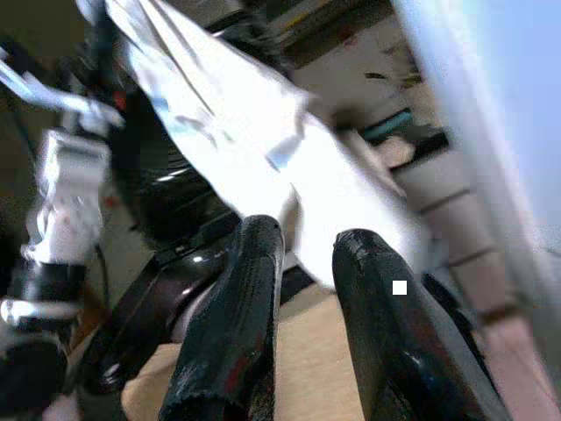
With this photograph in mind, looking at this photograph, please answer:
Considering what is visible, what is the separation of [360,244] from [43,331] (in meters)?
0.33

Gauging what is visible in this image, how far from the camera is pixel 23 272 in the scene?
0.30 meters

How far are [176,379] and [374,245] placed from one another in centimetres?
5.0

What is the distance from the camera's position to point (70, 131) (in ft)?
1.08

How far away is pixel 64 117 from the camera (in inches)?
12.96

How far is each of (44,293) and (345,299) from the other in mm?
315

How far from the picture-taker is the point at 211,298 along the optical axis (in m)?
0.07

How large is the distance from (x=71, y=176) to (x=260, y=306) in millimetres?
313

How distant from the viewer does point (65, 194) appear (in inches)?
11.98

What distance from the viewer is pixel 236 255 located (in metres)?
0.08

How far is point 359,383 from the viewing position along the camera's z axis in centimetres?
7.5

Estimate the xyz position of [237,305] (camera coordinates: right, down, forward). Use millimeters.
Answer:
(-7, 17, 61)

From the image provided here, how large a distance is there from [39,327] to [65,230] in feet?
0.29

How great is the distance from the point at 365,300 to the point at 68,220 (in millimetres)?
313

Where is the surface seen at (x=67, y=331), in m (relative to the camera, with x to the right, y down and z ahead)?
(-0.191, 0.112, 0.317)

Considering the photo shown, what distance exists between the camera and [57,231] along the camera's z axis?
0.995 ft

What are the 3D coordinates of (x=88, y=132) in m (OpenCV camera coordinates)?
(-0.185, -0.072, 0.341)

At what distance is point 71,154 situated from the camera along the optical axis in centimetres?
33.1
